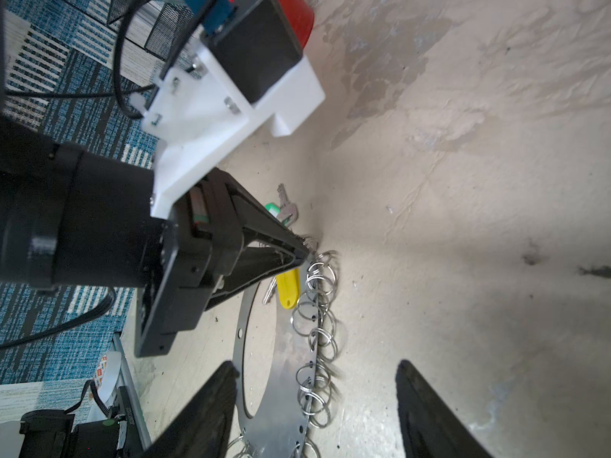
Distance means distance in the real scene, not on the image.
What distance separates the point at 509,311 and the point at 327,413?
0.406 ft

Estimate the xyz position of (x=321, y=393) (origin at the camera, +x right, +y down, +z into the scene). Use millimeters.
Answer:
(11, 105, 176)

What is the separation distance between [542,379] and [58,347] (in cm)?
84.7

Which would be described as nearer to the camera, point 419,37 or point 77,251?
point 77,251

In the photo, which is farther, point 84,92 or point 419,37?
point 84,92

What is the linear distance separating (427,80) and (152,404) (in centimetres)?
49.5

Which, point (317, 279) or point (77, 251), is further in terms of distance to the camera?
point (317, 279)

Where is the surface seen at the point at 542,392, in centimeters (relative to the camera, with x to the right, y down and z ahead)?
(9.5, 6.1, 10.0)

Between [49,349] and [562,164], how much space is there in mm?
883

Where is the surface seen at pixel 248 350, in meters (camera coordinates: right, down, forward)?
(-0.053, 0.107, 0.247)

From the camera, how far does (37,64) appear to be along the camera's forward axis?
0.55m

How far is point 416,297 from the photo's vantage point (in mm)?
144

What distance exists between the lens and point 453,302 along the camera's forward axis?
130mm

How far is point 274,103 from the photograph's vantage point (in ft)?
0.36

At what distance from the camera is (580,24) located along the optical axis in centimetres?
11.7

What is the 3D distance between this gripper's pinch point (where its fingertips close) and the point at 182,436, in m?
0.04

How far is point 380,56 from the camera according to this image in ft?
0.69

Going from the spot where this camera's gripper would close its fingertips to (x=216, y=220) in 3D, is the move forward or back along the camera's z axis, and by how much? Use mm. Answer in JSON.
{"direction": "forward", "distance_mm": 22}

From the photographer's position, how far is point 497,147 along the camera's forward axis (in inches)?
5.16

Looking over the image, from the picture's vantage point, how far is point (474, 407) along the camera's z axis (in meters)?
0.11

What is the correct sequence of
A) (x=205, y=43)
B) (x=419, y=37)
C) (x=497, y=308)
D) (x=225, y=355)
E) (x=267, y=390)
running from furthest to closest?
(x=225, y=355)
(x=267, y=390)
(x=419, y=37)
(x=497, y=308)
(x=205, y=43)

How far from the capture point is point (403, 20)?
7.95 inches

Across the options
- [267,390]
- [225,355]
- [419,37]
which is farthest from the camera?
[225,355]

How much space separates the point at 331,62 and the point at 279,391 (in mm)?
289

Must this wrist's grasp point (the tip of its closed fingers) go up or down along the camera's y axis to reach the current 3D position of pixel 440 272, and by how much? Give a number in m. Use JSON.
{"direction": "up", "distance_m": 0.027}

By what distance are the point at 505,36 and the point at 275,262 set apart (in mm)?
189

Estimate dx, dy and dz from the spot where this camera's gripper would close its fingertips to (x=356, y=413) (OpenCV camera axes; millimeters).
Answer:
(28, 54, 60)
